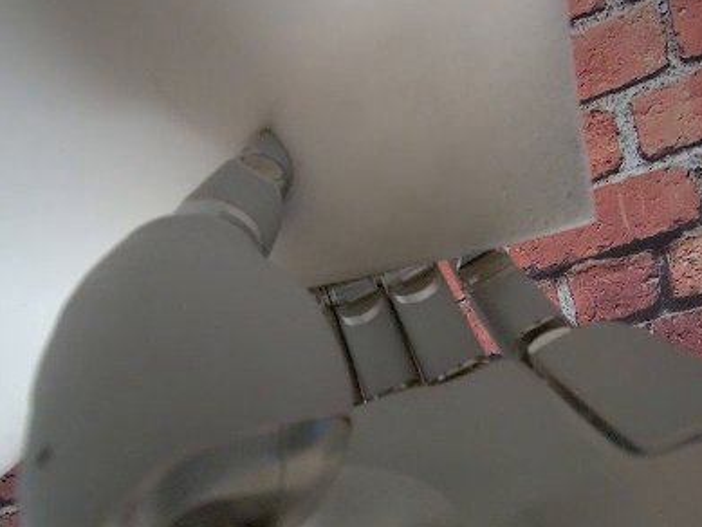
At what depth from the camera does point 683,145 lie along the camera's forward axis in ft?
1.319

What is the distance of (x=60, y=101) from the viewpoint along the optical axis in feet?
0.423

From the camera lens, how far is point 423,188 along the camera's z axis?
5.12 inches

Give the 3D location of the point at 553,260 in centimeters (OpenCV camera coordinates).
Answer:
(20.4, -0.1, 41.4)

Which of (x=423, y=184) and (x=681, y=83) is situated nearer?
(x=423, y=184)

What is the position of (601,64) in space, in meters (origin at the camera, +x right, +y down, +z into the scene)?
(0.237, -0.172, 0.401)

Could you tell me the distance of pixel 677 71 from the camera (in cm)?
39.7

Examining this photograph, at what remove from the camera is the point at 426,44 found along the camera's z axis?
0.121 m

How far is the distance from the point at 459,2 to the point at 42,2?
124 mm

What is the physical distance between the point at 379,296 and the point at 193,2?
0.098 meters

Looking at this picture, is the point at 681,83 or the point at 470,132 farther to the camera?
the point at 681,83

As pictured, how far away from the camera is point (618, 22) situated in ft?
1.302

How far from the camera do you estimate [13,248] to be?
0.140 metres

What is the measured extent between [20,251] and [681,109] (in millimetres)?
519

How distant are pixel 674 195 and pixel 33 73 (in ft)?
1.633

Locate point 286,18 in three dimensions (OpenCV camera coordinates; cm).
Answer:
(-1.9, -6.6, 12.2)

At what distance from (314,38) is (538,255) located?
35.8 cm

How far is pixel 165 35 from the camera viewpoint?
12.4 cm

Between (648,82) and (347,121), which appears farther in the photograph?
(648,82)

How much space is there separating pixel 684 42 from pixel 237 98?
45.7 cm

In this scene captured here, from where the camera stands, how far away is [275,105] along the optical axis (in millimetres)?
128
